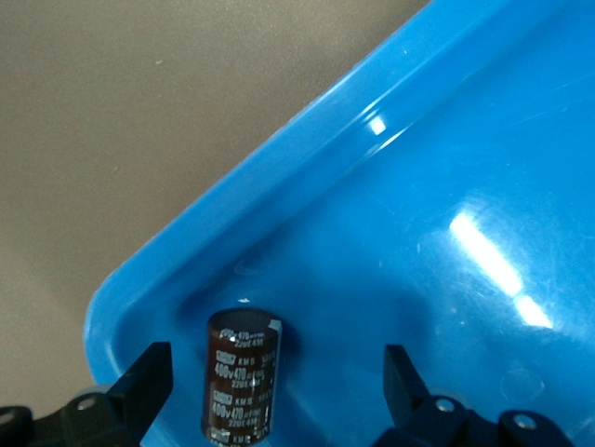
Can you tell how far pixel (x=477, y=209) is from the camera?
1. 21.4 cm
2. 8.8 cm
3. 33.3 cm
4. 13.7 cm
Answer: 4
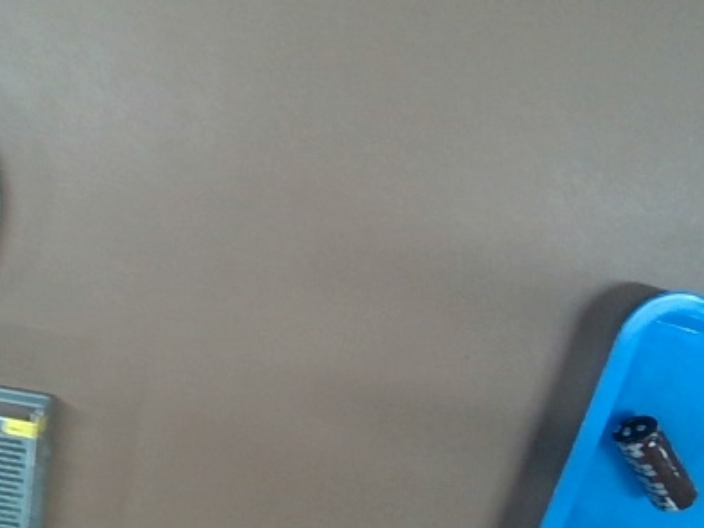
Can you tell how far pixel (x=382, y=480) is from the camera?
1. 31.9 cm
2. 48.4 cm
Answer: 2
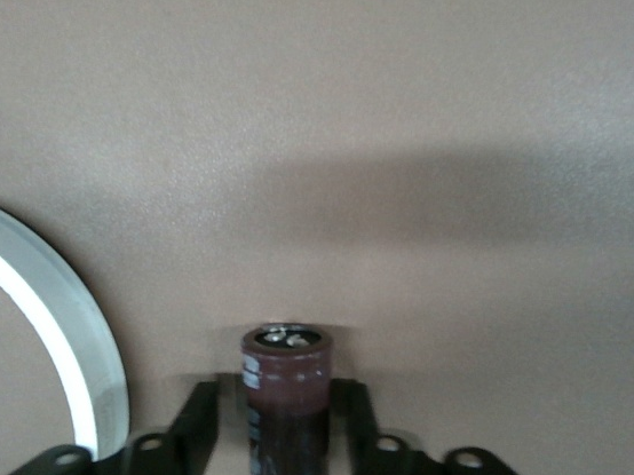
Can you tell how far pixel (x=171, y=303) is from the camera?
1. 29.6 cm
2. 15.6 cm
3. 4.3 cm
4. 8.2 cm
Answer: 2
